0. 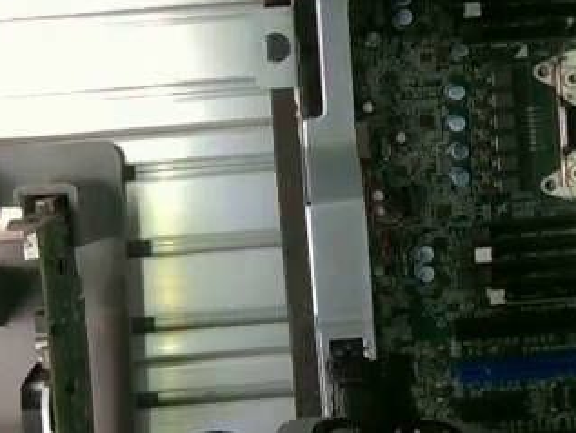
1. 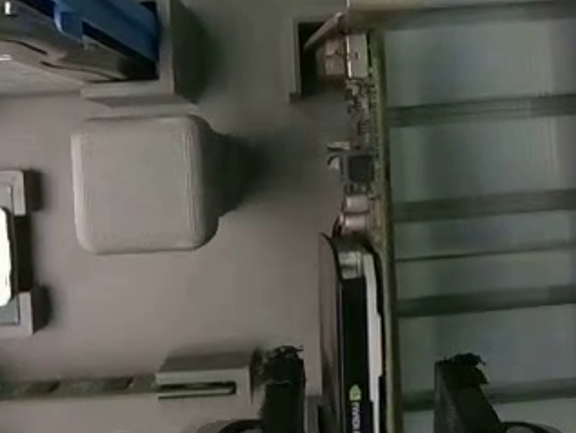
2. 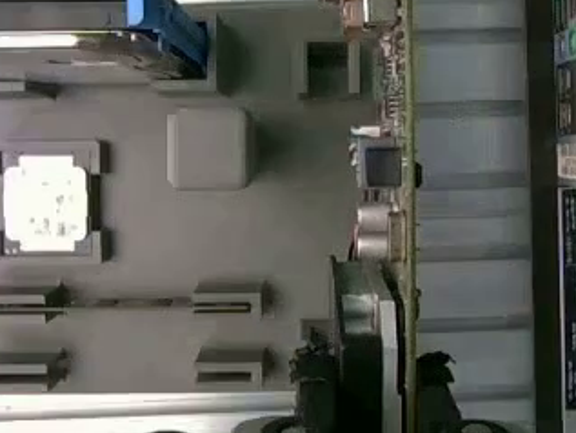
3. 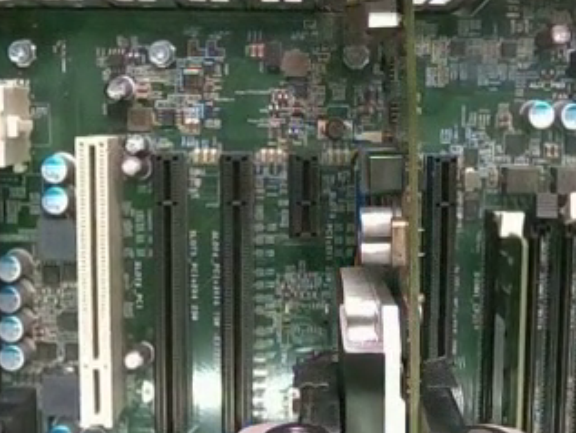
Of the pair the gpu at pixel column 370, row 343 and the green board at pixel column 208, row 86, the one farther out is the green board.
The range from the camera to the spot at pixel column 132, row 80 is 21.5 centimetres.
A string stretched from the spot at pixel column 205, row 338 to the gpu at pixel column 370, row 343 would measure 10.0 centimetres.
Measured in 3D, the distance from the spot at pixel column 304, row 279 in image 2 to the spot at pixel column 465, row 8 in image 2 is 17.2 centimetres.
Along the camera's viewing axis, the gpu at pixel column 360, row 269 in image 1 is 21.8 centimetres out.
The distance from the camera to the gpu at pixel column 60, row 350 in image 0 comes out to 30.9 centimetres.
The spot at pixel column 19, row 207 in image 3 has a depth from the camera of 22.2 centimetres.
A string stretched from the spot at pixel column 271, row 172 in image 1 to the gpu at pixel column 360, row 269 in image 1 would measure 8.6 centimetres.
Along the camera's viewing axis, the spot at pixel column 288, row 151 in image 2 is 38.7 centimetres out.
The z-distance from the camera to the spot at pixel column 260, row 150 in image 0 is 36.7 centimetres.
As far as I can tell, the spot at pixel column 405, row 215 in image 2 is 14.5 centimetres from the camera.
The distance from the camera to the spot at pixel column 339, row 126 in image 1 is 28.8 centimetres.
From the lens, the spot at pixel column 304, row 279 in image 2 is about 39.3 centimetres away.
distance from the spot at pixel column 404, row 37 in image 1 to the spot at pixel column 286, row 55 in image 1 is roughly 6.1 centimetres
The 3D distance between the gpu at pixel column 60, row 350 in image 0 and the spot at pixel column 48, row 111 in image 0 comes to 13.0 centimetres.
